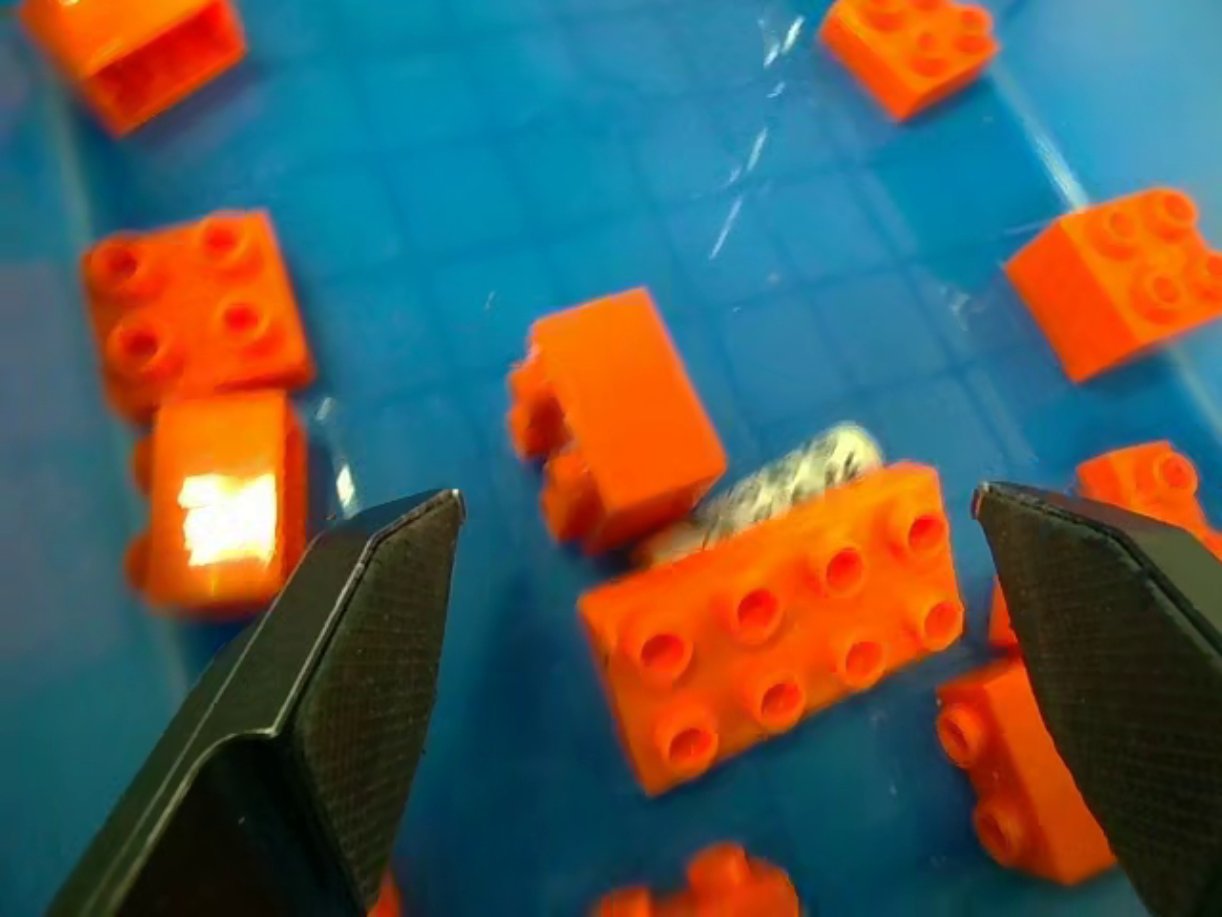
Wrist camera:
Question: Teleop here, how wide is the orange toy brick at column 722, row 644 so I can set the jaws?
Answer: Around 3 cm across.

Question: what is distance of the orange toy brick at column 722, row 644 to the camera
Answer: Looks like 11 cm.

